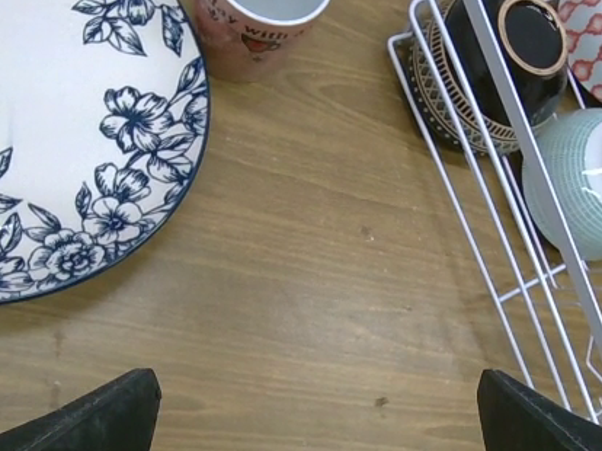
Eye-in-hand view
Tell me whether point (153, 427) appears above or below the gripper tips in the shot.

below

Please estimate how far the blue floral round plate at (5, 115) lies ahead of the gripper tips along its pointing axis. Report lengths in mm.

160 mm

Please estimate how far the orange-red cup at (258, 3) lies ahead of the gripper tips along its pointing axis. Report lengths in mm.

222 mm

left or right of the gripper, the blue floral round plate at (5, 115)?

left

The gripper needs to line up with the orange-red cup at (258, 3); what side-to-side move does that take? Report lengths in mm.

36 mm left

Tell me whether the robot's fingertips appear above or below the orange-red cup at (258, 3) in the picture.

below

